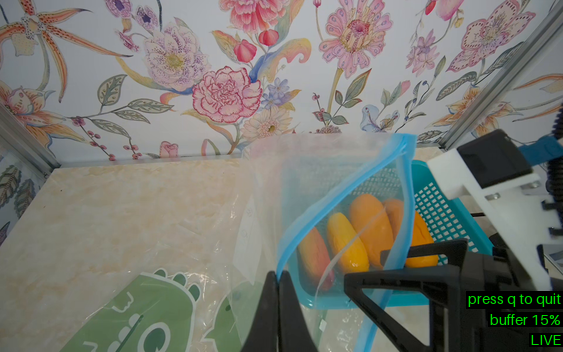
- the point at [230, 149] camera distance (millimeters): 560
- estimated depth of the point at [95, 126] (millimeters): 444
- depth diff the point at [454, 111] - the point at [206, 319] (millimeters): 315
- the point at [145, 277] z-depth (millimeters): 341
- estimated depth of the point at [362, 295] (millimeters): 148
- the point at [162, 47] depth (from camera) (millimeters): 363
